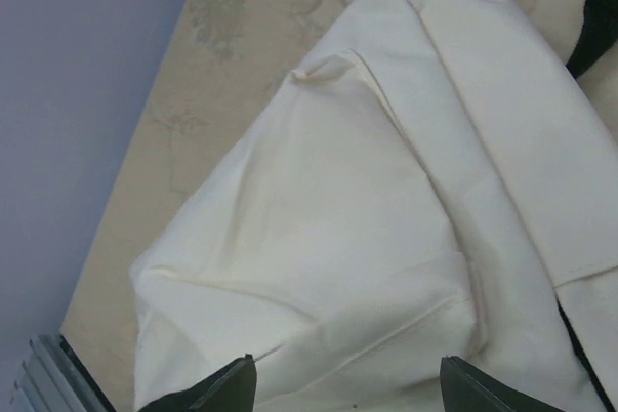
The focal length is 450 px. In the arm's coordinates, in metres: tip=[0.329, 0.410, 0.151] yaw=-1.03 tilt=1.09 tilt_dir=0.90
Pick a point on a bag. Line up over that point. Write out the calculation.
Bag: pixel (421, 209)
Going straight down, the gripper lands at: (393, 361)
Gap right in the image ≈ 0.008 m
Gap up in the image ≈ 0.064 m
Image right, in the arm's axes = (cos(yaw), sin(yaw)) = (cos(-1.03), sin(-1.03)) = (0.515, -0.857)
Image up, in the arm's axes = (-sin(yaw), cos(yaw)) = (0.857, 0.515)
Move = gap right * image right + gap up * image up = 0.008 * (0.515, -0.857) + 0.064 * (0.857, 0.515) = (0.059, 0.026) m
Goal = tip + move = (0.329, 0.410) + (0.059, 0.026) = (0.388, 0.436) m
Length of the move = sqrt(0.059^2 + 0.026^2) = 0.064 m
Lined up before moving (within 0.02 m)? 0.064 >= 0.02, so no
